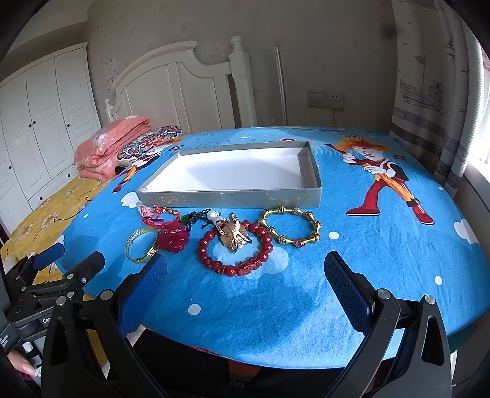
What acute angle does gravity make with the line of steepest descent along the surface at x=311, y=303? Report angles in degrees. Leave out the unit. 90
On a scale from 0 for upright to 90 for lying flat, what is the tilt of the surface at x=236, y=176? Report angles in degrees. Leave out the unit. 88
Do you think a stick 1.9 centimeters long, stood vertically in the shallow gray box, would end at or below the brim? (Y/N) Y
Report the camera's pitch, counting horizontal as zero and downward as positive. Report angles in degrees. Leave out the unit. 35
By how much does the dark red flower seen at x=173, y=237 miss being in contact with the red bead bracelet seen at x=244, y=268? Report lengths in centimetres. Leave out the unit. 1.4
